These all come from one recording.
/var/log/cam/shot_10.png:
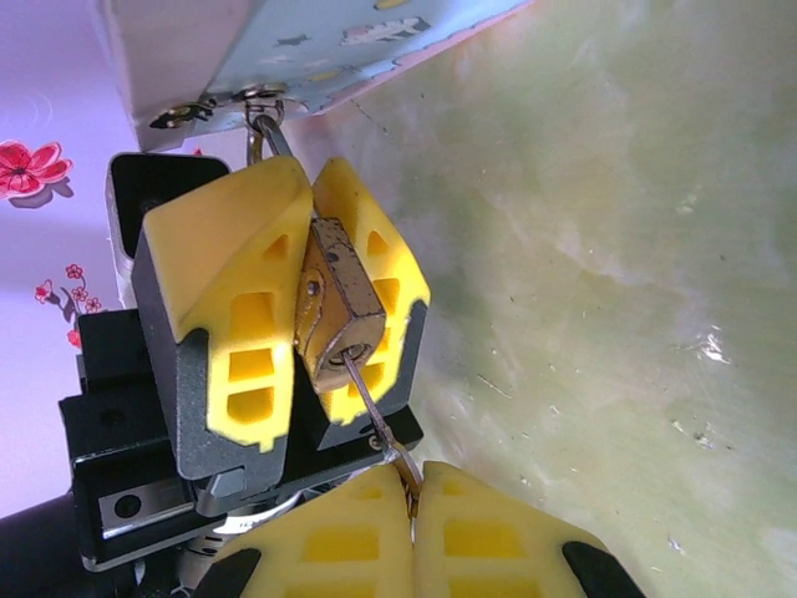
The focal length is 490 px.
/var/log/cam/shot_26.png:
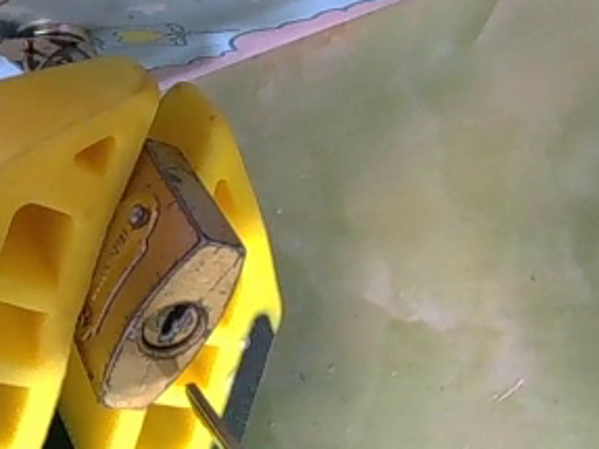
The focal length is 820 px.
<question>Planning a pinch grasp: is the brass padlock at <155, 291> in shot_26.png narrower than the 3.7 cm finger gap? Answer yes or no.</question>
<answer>Yes.</answer>
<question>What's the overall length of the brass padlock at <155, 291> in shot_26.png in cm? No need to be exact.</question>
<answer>Around 3 cm.</answer>
